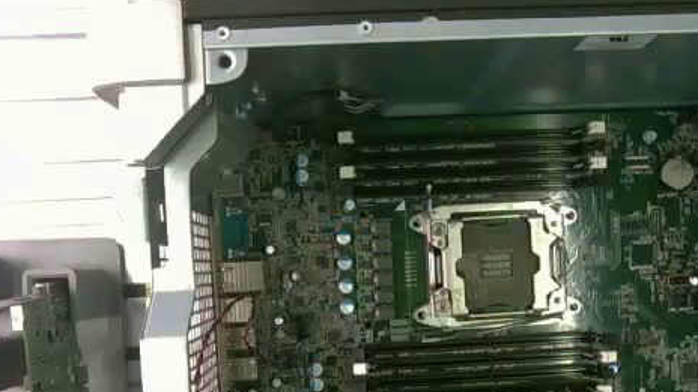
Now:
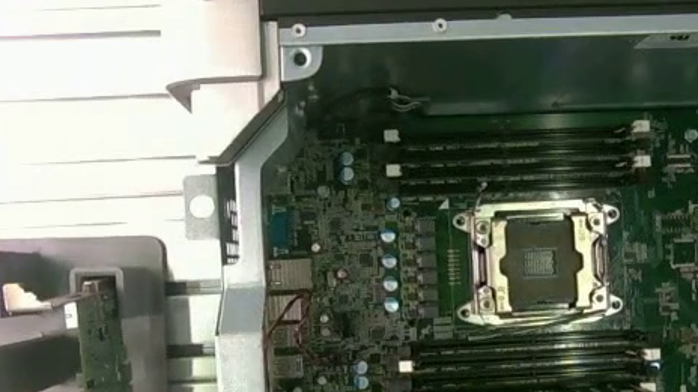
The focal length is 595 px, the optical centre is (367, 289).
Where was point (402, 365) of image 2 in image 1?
[356, 368]
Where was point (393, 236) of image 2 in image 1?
[348, 238]
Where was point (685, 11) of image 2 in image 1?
[613, 13]
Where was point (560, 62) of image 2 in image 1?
[501, 63]
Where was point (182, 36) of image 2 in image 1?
[108, 39]
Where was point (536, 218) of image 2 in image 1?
[493, 220]
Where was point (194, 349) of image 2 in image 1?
hidden
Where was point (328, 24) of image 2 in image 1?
[253, 27]
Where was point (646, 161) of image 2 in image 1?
[602, 163]
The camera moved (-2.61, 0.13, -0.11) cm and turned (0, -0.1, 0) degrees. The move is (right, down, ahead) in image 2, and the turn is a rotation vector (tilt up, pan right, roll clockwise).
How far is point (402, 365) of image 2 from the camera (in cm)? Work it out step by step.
In image 1: (356, 368)
Lens distortion: small
With the camera's turn undone = (356, 368) rotated by (0, 0.1, 0) degrees = (357, 368)
Disparity in x = 357 - 402 = -45 px
Pixels from centre = 357 - 367 = -10 px
Depth = (focal length · move right - pixels from centre · move ahead) / disparity = (595 · (-2.61) - (-10) · (-0.11)) / (-45) = (-1552.95 - 1.1) / (-45) = -1554.05 / (-45) = 34.5 cm
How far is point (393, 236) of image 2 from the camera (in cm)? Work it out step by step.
In image 1: (348, 238)
Lens distortion: small
With the camera's turn undone = (348, 238) rotated by (0, 0.1, 0) degrees = (349, 238)
Disparity in x = 349 - 393 = -44 px
Pixels from centre = 349 - 367 = -18 px
Depth = (focal length · move right - pixels from centre · move ahead) / disparity = (595 · (-2.61) - (-18) · (-0.11)) / (-44) = (-1552.95 - 1.98) / (-44) = -1554.93 / (-44) = 35.3 cm
